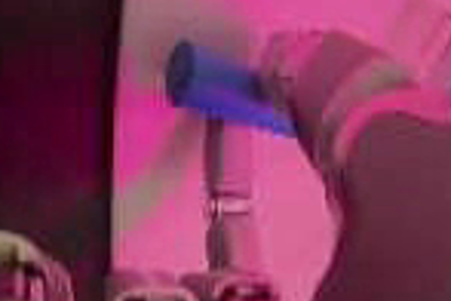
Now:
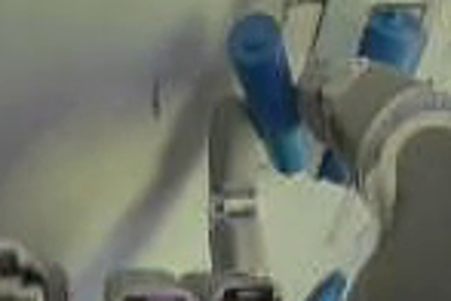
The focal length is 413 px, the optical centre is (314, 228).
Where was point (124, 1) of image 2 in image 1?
out of view
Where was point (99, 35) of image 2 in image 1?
out of view
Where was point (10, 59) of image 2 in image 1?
out of view
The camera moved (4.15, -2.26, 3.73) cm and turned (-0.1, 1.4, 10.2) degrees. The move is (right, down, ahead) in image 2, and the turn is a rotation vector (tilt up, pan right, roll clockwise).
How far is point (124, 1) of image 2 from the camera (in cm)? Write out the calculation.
Same point in image 1: out of view, so can't triangulate
Estimated depth ≈ 8.8 cm
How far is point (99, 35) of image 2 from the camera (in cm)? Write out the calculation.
Same point in image 1: out of view, so can't triangulate
Estimated depth ≈ 8.8 cm
